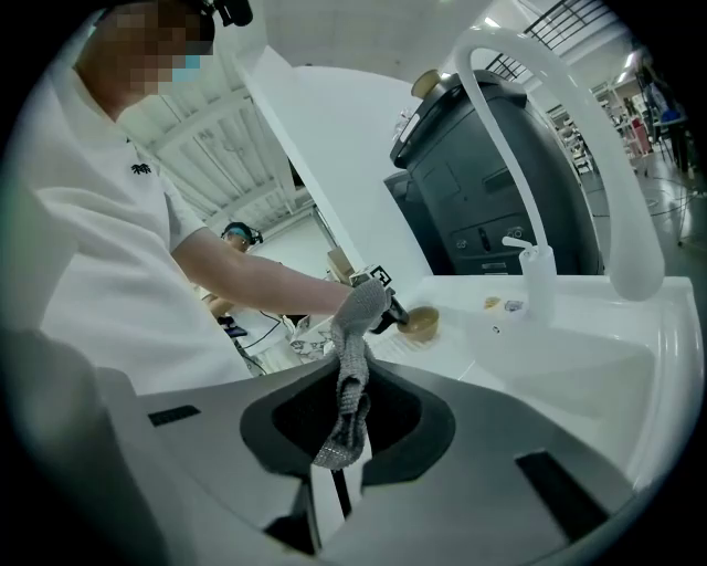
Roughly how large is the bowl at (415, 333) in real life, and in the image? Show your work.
Physical span ≈ 10.6 cm
Edge pixels: (407, 338), (435, 309)
Span in pixels = √((435 - 407)² + (338 - 309)²) = 40 px
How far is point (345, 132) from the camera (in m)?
0.569
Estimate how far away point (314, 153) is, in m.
0.547
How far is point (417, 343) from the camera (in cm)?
41.4
